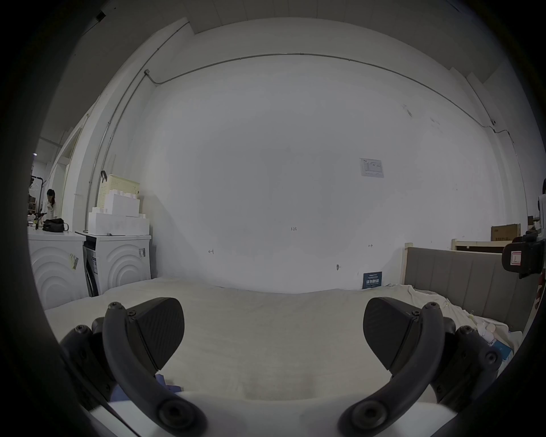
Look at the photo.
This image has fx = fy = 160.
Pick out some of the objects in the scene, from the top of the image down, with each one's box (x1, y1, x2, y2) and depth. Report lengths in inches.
white paper notice: [361, 158, 384, 178], 44.8 in
blue sign card: [362, 272, 382, 289], 42.0 in

